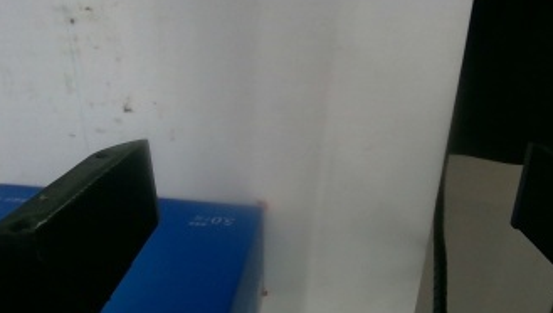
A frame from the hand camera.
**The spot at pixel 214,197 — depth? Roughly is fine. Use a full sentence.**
The spot at pixel 214,197 appears at a camera distance of 32 cm.

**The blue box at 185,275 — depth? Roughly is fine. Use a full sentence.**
The blue box at 185,275 appears at a camera distance of 24 cm.

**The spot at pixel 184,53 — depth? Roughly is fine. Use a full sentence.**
The spot at pixel 184,53 appears at a camera distance of 28 cm.

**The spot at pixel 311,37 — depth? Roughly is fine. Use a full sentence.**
The spot at pixel 311,37 appears at a camera distance of 26 cm.

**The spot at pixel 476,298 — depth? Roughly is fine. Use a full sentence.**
The spot at pixel 476,298 appears at a camera distance of 112 cm.

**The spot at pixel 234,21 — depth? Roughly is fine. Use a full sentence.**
The spot at pixel 234,21 appears at a camera distance of 27 cm.

